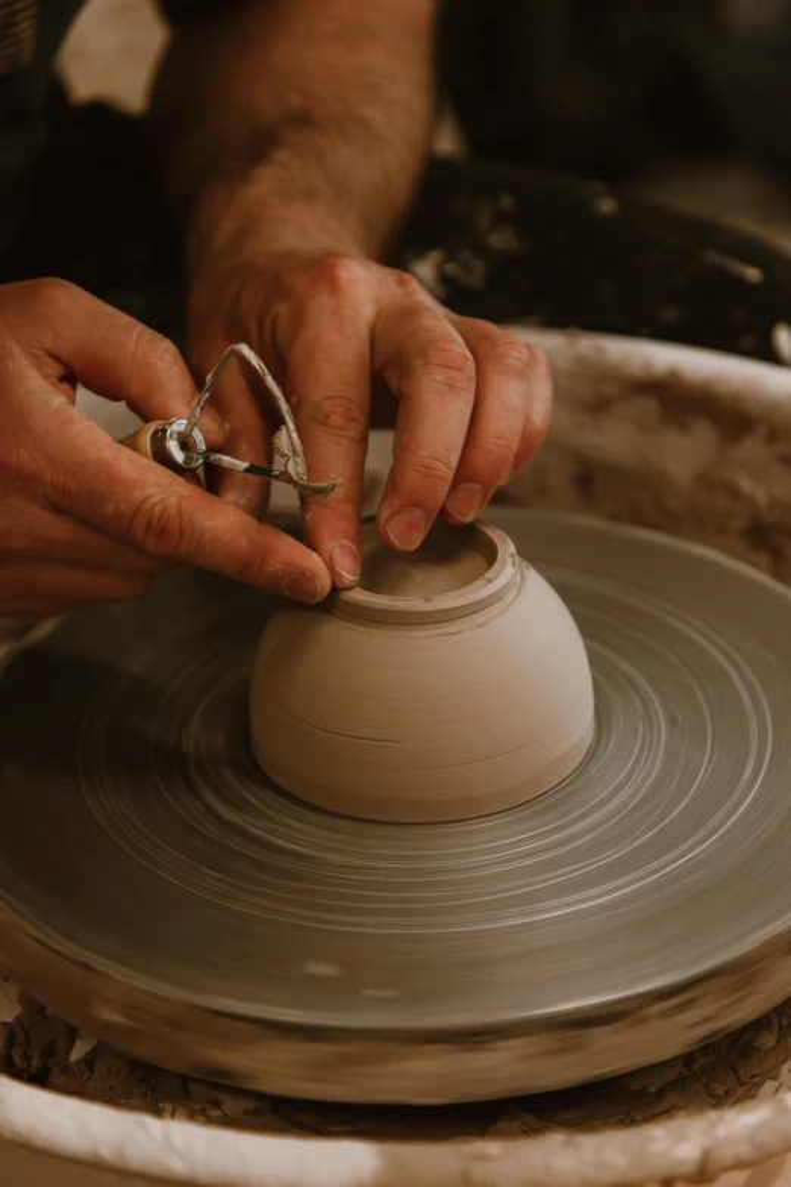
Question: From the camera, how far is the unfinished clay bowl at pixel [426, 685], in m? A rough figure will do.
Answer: Roughly 0.69 meters.

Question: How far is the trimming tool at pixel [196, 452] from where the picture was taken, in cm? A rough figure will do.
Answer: I'd estimate 70 centimeters.

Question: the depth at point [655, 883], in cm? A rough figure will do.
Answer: Point [655, 883] sits about 67 centimeters away.

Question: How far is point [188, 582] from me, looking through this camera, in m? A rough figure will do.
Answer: That's 0.85 meters.

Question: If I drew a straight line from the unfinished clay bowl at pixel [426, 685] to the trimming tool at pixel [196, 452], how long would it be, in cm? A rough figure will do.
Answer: I'd say 12 centimeters.

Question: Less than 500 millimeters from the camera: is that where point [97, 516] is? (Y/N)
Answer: N

